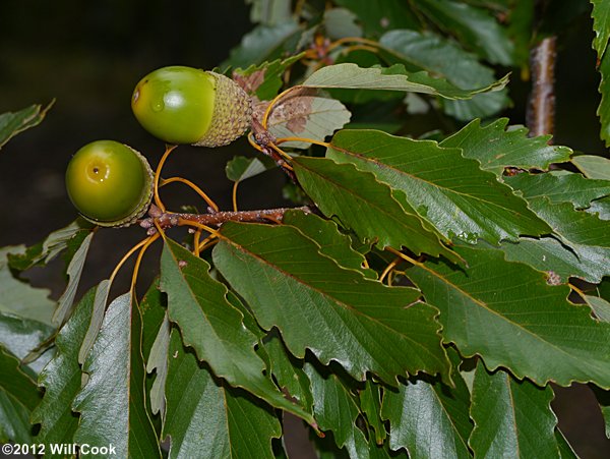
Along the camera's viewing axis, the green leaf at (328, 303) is 24cm out.
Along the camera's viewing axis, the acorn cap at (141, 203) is 26cm out.
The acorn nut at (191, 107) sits 25cm from the camera.
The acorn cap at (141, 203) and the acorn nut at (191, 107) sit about 3cm from each other.
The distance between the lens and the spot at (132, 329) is 26cm.
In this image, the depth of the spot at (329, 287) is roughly 24cm.
